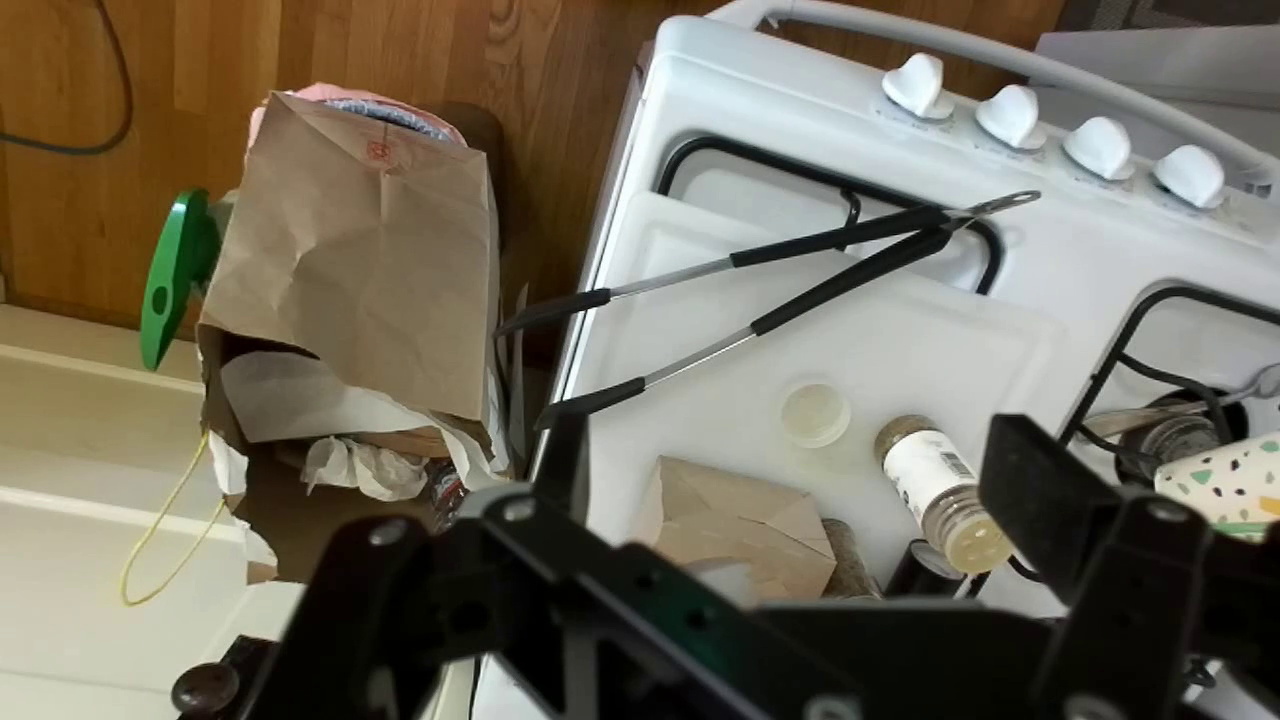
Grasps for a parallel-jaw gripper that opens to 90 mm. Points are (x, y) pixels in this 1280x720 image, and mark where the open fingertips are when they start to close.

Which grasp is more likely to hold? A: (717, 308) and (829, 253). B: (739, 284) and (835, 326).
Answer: B

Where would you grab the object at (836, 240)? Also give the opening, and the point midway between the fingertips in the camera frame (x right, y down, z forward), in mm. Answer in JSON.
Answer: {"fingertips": [[758, 223], [785, 336]], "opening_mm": 72, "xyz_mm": [75, -48, 434]}

